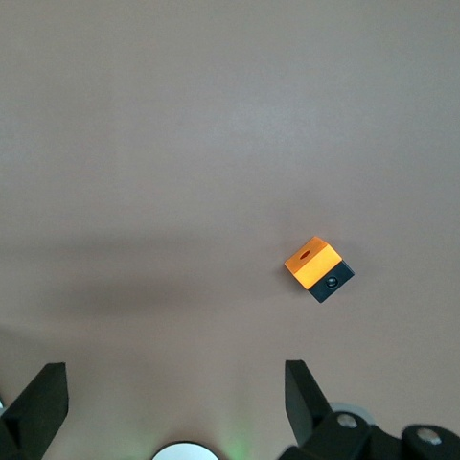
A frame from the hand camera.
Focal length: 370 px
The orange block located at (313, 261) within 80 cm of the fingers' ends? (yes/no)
yes
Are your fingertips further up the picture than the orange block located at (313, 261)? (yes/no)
no
